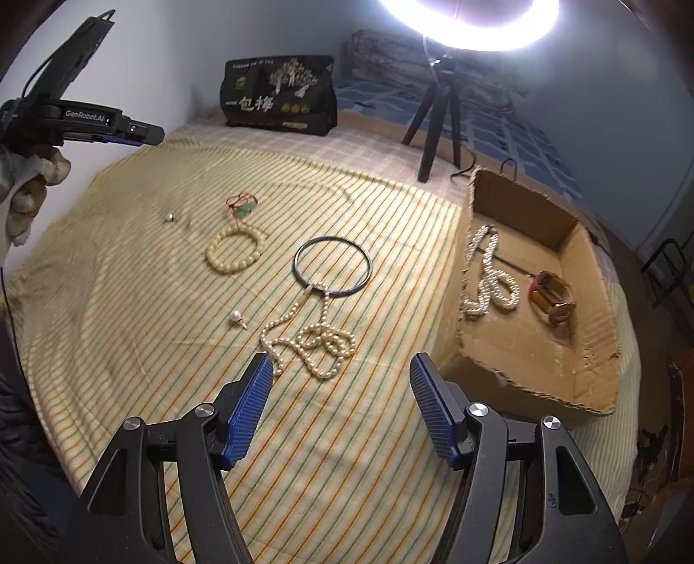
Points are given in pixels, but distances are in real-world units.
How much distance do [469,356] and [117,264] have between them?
0.346 m

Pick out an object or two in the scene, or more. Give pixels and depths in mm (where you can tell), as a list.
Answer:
- green stone (244, 207): 282 mm
- long pearl strand (323, 334)
- yellow striped cloth (129, 303): 201 mm
- pearl necklace (487, 277)
- amber bracelet (551, 297)
- black printed bag (279, 93): 380 mm

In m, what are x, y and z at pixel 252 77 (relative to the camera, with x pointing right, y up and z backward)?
(-0.168, 0.399, -0.367)

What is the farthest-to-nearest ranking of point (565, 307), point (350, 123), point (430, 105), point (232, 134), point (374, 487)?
point (350, 123) > point (232, 134) > point (430, 105) > point (565, 307) > point (374, 487)

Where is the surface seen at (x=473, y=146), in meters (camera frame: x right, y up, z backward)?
(0.312, 0.336, -0.514)

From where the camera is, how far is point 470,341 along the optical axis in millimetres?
195

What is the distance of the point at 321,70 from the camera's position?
13.32 inches

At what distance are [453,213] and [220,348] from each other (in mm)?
295

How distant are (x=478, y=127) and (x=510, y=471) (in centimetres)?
87.9

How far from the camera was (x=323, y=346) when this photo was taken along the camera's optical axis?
19.8 cm

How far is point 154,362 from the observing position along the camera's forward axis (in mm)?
174

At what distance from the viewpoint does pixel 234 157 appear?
0.355 meters

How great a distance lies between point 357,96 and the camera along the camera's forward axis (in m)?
0.668

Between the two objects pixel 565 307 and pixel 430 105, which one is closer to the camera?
pixel 565 307

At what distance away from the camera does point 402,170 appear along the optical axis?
0.364 m

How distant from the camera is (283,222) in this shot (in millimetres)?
271

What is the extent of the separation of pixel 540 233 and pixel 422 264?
0.655 ft

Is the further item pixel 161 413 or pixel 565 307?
pixel 565 307
